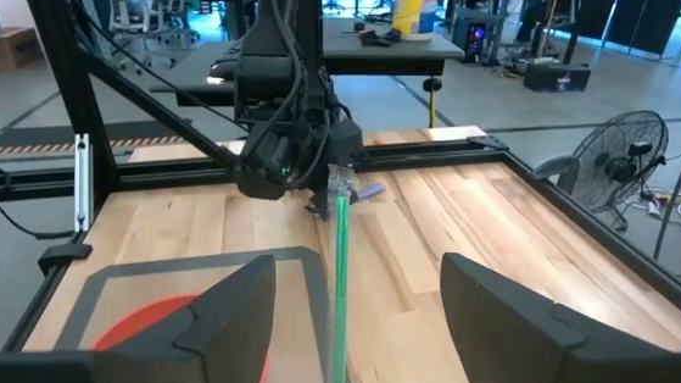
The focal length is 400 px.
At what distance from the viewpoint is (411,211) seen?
62.9cm

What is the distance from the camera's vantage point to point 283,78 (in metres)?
0.430

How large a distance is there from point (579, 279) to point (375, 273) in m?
0.257

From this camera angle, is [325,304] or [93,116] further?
[93,116]

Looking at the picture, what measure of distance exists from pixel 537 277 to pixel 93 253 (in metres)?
0.592

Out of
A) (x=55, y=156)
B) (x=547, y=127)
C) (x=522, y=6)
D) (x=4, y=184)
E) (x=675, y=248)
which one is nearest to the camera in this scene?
(x=4, y=184)

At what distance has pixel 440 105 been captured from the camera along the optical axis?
3.910 meters

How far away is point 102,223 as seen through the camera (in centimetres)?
58.4

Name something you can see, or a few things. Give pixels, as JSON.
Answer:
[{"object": "green straw", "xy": [338, 284]}]

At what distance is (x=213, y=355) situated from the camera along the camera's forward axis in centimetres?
5.9

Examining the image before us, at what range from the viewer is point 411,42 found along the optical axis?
1.058 meters

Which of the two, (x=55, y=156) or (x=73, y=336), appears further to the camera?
(x=55, y=156)

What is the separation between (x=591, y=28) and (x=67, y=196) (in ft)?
20.693

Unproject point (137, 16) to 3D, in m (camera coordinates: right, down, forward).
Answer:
(-2.475, -2.124, 4.721)

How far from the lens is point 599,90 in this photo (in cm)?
440.9

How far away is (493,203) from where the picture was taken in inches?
25.82

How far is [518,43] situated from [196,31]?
159.50 inches

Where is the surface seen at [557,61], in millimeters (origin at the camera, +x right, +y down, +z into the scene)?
(2544, -1522, 4739)
